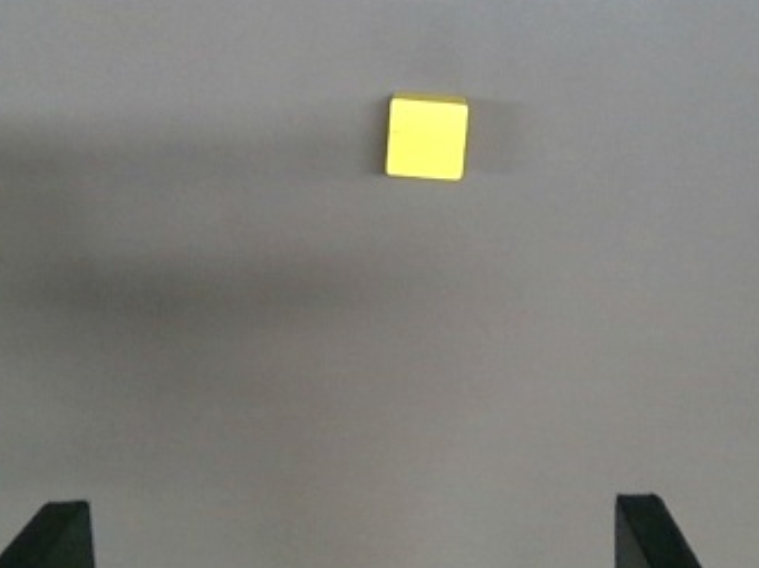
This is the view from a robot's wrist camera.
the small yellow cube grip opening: 0.049 m.
